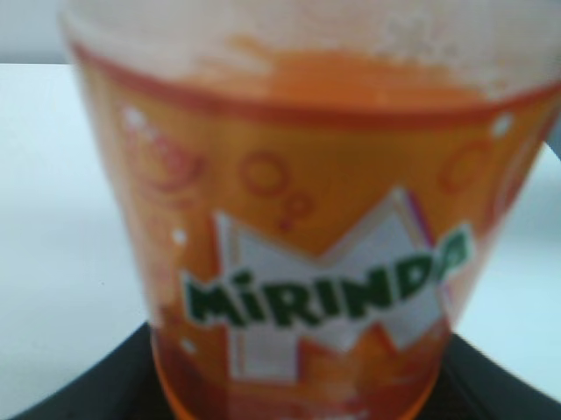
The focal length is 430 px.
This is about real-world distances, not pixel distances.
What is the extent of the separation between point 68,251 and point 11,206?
0.166 feet

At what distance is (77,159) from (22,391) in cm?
14.4

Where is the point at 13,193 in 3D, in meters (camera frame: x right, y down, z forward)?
(-0.158, -0.003, 0.254)

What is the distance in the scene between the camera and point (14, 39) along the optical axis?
31.8 cm

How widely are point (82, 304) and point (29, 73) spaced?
0.675 feet

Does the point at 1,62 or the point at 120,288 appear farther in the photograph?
the point at 1,62

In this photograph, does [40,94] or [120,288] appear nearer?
[120,288]

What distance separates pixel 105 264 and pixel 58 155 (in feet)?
0.312

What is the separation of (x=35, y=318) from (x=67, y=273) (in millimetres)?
26

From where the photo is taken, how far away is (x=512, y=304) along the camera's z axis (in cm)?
22.7

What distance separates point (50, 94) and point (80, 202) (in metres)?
0.110

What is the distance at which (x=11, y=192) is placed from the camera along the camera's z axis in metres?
0.255

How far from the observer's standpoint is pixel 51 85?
1.052 feet

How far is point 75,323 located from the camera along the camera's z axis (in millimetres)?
203

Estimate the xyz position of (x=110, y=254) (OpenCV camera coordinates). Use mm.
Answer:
(-93, 30, 231)

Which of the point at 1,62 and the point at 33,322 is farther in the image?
the point at 1,62

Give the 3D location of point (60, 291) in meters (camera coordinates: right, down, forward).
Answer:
(-0.110, 0.046, 0.214)

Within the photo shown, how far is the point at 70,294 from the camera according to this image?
21.3 centimetres

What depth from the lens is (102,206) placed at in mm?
252

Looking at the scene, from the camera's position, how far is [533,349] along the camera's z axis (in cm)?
20.9

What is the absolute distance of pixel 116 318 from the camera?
20.6cm
